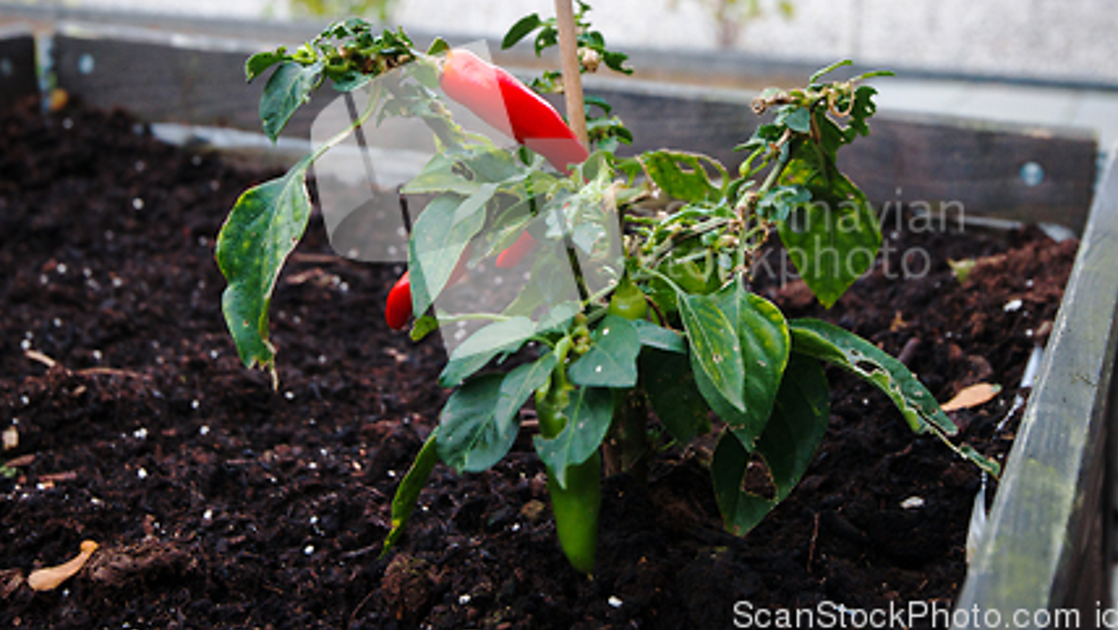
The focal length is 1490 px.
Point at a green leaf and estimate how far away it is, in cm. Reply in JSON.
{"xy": [259, 257], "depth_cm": 81.3}
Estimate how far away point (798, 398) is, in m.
0.87
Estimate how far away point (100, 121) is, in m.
1.64
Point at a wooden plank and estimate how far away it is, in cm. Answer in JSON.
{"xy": [651, 111], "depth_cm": 139.5}
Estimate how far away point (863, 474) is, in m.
0.98
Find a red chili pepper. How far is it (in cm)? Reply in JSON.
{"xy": [510, 108], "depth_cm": 85.7}
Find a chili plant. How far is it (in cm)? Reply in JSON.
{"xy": [594, 273], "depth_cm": 88.7}
